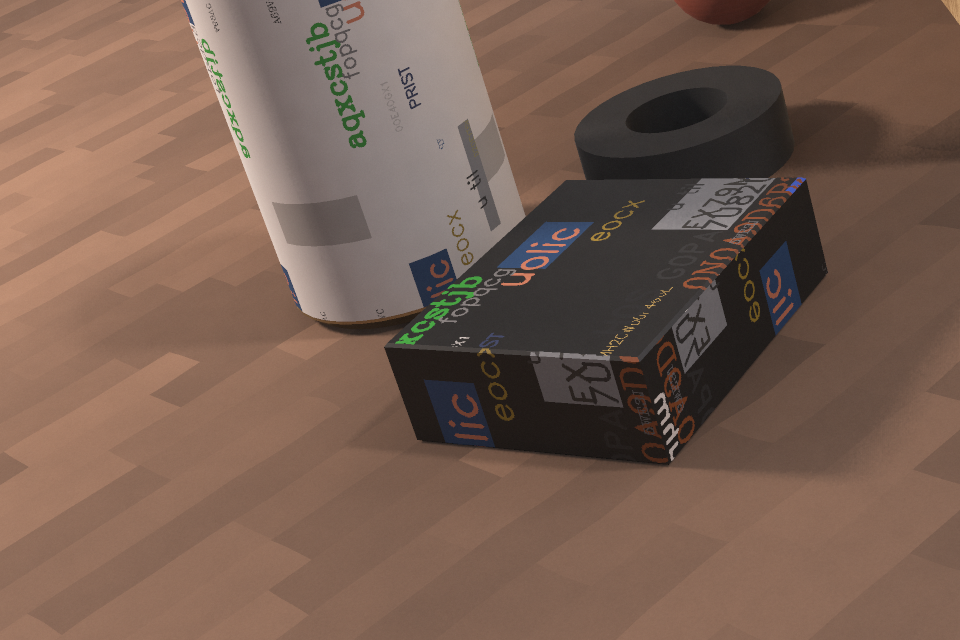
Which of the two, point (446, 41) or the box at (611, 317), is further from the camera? Point (446, 41)
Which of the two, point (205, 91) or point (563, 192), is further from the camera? Point (205, 91)
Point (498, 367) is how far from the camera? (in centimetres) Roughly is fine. 44 cm
